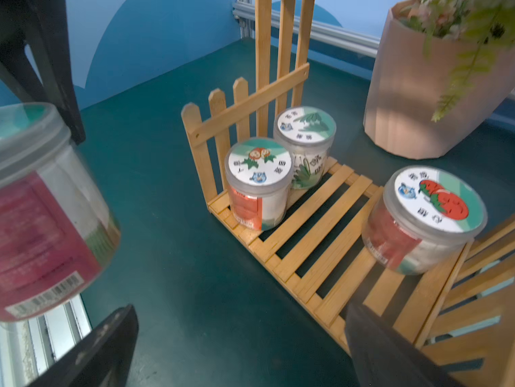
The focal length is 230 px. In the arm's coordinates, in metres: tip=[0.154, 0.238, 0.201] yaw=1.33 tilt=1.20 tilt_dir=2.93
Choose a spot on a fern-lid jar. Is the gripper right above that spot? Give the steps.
Fern-lid jar: at (304, 126)
Spot straight below the gripper: (251, 377)
Error right in the picture ≈ 0.084 m
Error up in the picture ≈ 0.253 m
Picture right, in the arm's axes = (cos(yaw), sin(yaw)) = (cos(1.33), sin(1.33)) = (0.238, 0.971)
Picture up, in the arm's axes = (-sin(yaw), cos(yaw)) = (-0.971, 0.238)
Move = error right · picture right + error up · picture up = 0.084 · (0.238, 0.971) + 0.253 · (-0.971, 0.238) = (-0.226, 0.142) m
New position = tip + move = (0.154, 0.238) + (-0.226, 0.142) = (-0.072, 0.380) m
Length of the move = √((-0.226)² + 0.142²) = 0.267 m
Lined up (within 0.02 m)? 0.267 ≥ 0.02, so no
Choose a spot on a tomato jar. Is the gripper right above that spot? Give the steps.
Tomato jar: at (259, 162)
Spot straight below the gripper: (251, 377)
Error right in the picture ≈ 0.018 m
Error up in the picture ≈ 0.188 m
Picture right, in the arm's axes = (cos(yaw), sin(yaw)) = (cos(1.33), sin(1.33)) = (0.238, 0.971)
Picture up, in the arm's axes = (-sin(yaw), cos(yaw)) = (-0.971, 0.238)
Move = error right · picture right + error up · picture up = 0.018 · (0.238, 0.971) + 0.188 · (-0.971, 0.238) = (-0.178, 0.062) m
New position = tip + move = (0.154, 0.238) + (-0.178, 0.062) = (-0.024, 0.300) m
Length of the move = √((-0.178)² + 0.062²) = 0.188 m
Lined up (within 0.02 m)? 0.188 ≥ 0.02, so no
